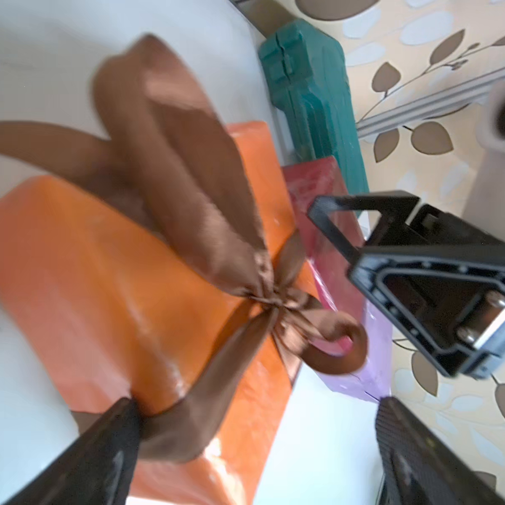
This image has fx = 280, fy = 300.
Hey, is the tied brown ribbon bow at (272, 297) within 6 in of your fingertips right now? Format: JSON Answer: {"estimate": true}
